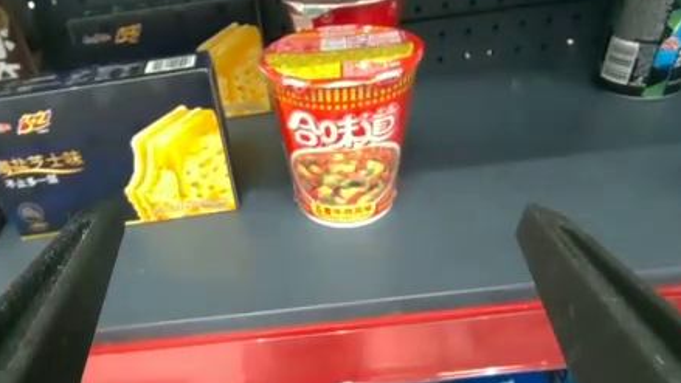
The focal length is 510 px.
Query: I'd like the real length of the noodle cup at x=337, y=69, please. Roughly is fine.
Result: 12 cm.
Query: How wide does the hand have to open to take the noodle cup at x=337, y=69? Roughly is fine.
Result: 8 cm.
